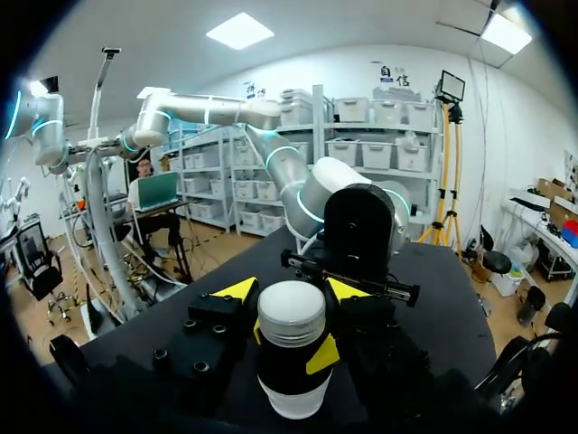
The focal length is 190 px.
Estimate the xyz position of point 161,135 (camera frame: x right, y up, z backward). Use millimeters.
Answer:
(-429, 254, -471)

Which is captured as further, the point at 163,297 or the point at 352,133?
the point at 352,133

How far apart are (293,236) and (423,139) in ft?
5.687

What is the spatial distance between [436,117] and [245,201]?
224.7 centimetres

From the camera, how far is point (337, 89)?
75.66 inches

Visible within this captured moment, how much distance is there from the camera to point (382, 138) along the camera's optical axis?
1.698 meters

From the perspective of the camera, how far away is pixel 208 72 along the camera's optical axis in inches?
90.72

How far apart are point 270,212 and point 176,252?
112.6 cm

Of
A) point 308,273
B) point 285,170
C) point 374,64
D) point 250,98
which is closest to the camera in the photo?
point 308,273

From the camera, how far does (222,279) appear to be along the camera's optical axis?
1.429 ft

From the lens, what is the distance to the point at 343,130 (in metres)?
1.853

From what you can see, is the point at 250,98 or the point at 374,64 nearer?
the point at 374,64

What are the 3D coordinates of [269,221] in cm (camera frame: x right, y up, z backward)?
(-26.4, -9.4, -211.1)

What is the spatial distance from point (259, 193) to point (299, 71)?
1.729 metres

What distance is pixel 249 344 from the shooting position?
0.842 feet

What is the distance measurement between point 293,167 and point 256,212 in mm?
1893

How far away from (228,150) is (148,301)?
205.3 cm

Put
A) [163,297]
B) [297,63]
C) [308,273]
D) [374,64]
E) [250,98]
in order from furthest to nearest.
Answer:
[250,98] → [297,63] → [374,64] → [163,297] → [308,273]

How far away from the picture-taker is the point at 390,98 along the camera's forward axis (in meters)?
1.675

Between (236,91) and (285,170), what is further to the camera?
(236,91)

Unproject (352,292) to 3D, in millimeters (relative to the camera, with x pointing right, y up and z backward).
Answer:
(34, -45, -99)

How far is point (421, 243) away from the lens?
1.913ft

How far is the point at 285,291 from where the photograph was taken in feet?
0.348
